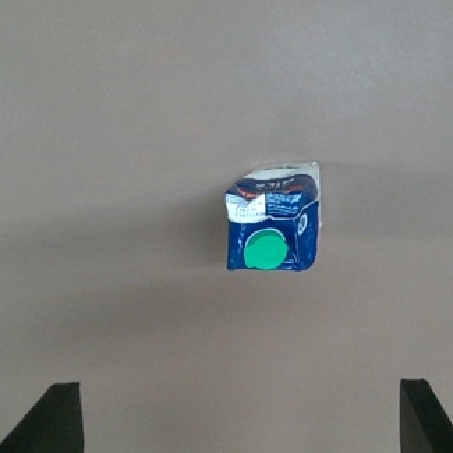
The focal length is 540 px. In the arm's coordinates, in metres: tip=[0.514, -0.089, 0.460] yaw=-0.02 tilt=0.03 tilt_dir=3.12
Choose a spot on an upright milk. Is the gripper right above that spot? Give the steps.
Upright milk: pixel (269, 222)
Spot straight below the gripper: (269, 231)
Offset right in the picture ≈ 0.000 m
Offset up in the picture ≈ 0.007 m
Picture right, in the arm's axes = (cos(yaw), sin(yaw)) = (cos(-0.02), sin(-0.02)) = (1.000, -0.020)
Picture up, in the arm's axes = (-sin(yaw), cos(yaw)) = (0.020, 1.000)
Move = offset right · picture right + offset up · picture up = 0.000 · (1.000, -0.020) + 0.007 · (0.020, 1.000) = (0.000, 0.007) m
Target = tip + move = (0.514, -0.089) + (0.000, 0.007) = (0.514, -0.082) m
Distance to move = √(0.000² + 0.007²) = 0.007 m
Lined up (within 0.02 m)? 0.007 < 0.02, so yes
